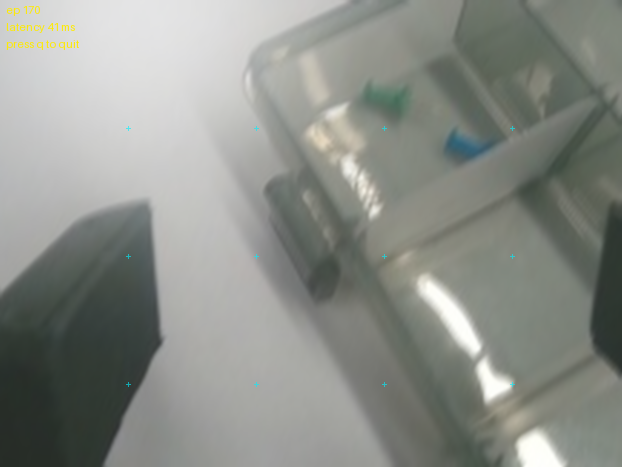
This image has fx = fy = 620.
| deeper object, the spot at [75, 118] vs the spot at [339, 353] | The spot at [75, 118] |
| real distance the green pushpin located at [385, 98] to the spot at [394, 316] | 0.077 m |
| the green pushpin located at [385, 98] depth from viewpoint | 0.173 m |
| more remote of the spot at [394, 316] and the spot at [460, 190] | The spot at [460, 190] |
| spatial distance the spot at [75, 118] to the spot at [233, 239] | 0.061 m |
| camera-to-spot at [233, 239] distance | 0.169 m |
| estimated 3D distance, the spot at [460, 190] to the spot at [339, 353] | 0.052 m |
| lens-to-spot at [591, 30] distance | 0.185 m |
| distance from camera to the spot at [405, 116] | 0.177 m |
